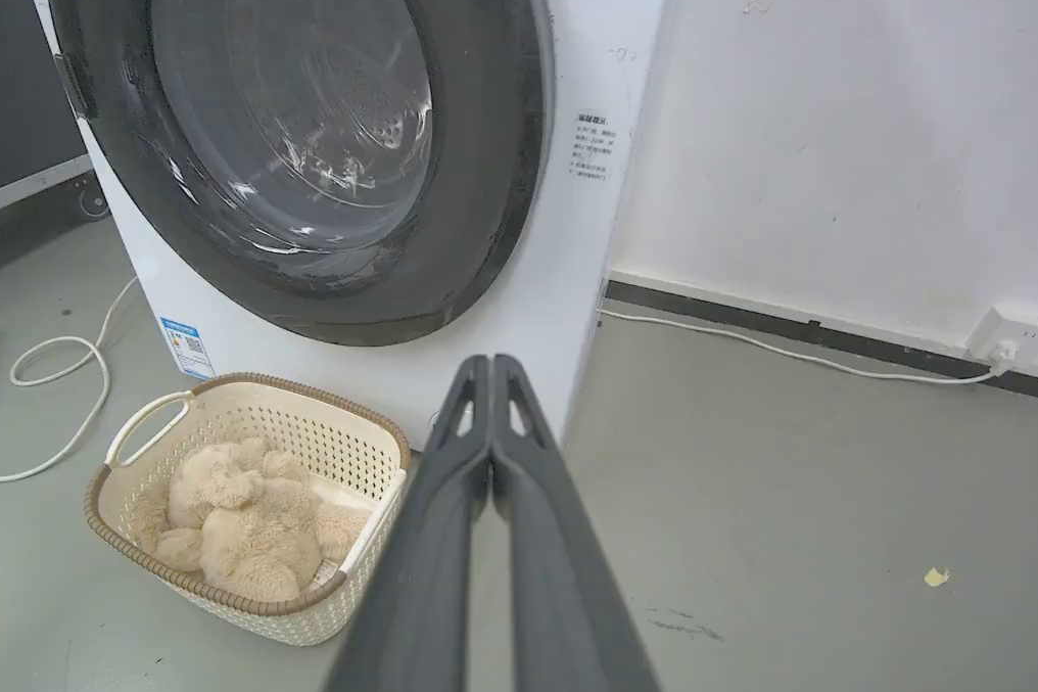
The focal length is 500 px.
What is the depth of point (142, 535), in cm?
53.4
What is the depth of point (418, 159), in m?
0.480
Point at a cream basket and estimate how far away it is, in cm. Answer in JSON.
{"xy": [247, 405], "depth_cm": 64.8}
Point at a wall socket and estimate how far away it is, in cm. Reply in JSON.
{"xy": [1015, 323], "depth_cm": 79.3}
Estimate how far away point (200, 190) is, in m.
0.537
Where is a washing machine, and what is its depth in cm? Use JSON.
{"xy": [361, 132], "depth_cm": 48.9}
